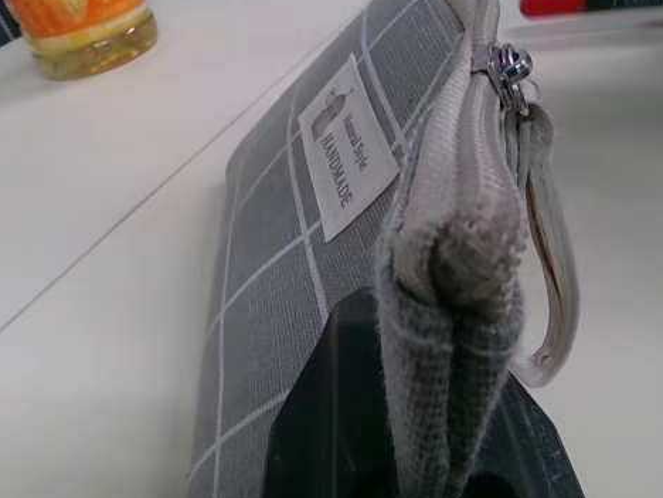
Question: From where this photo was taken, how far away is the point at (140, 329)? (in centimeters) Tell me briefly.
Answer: Looks like 19.0 cm.

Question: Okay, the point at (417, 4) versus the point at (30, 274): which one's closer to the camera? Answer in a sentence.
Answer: The point at (417, 4) is closest.

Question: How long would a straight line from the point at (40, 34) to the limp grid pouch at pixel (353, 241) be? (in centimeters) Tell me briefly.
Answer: Best guess: 38.2 cm.

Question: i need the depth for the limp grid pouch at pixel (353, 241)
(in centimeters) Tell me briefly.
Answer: Close to 12.3 cm.

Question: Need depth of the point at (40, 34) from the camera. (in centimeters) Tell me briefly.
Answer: Depth: 40.0 cm.

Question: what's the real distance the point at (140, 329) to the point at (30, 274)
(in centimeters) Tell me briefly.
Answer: Looks like 7.8 cm.

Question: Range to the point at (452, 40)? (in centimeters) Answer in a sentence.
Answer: Its depth is about 12.5 cm.

